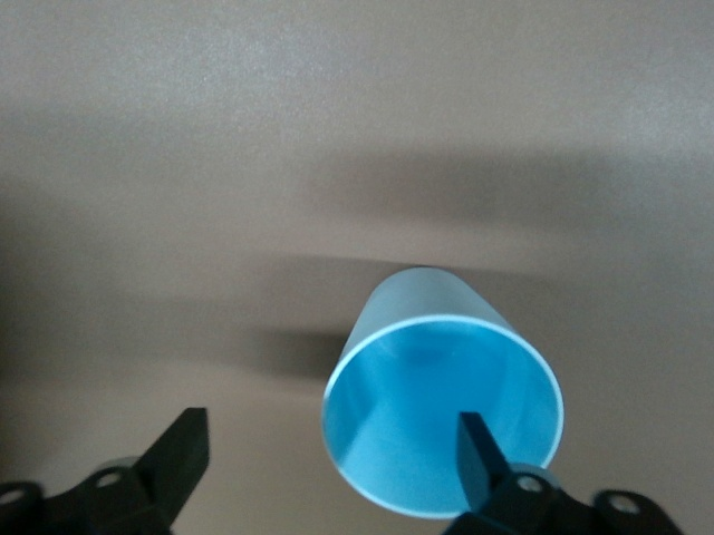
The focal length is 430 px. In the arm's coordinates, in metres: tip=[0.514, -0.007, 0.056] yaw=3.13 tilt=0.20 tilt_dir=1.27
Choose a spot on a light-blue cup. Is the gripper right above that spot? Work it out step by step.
Light-blue cup: pixel (430, 356)
Spot straight below the gripper: (333, 435)
Gap right in the image ~ 0.042 m
Gap up in the image ~ 0.001 m
Image right, in the arm's axes = (cos(yaw), sin(yaw)) = (cos(3.13), sin(3.13)) = (-1.000, 0.012)
Image up, in the arm's axes = (-sin(yaw), cos(yaw)) = (-0.012, -1.000)
Move = gap right * image right + gap up * image up = 0.042 * (-1.000, 0.012) + 0.001 * (-0.012, -1.000) = (-0.042, 0.000) m
Goal = tip + move = (0.514, -0.007) + (-0.042, 0.000) = (0.472, -0.007) m
Length of the move = sqrt((-0.042)**2 + 0.000**2) = 0.042 m
Lined up (within 0.02 m)? 0.042 >= 0.02, so no
